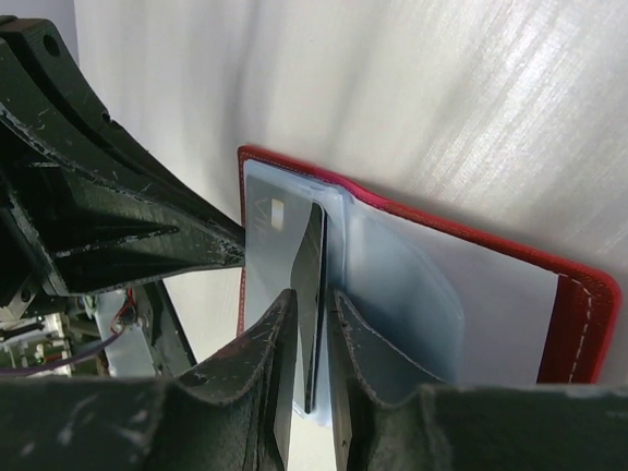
> The point at (461, 248) is less than 5 centimetres from camera, true?
nope
> The point at (291, 65) is less than 30 centimetres from camera, true?
yep
> The point at (39, 398) is less than 6 centimetres from camera, true?
yep
> The point at (553, 70) is less than 14 centimetres from camera, true?
yep
> The point at (293, 113) is less than 30 centimetres from camera, true?
yep
> The point at (338, 12) is less than 20 centimetres from camera, true?
yep
